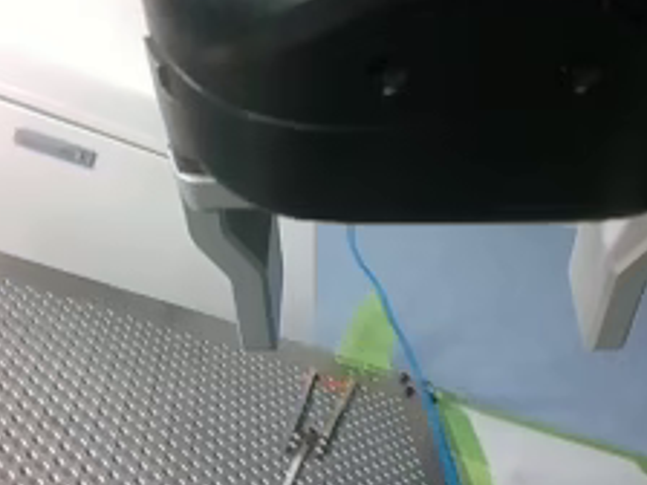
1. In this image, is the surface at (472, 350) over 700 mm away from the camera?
yes
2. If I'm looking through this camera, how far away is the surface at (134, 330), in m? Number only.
0.884
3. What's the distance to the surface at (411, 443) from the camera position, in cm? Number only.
87.7
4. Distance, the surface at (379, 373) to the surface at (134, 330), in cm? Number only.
28.8
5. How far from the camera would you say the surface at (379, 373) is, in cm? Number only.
100.4
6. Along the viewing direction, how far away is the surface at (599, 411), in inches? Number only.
45.5
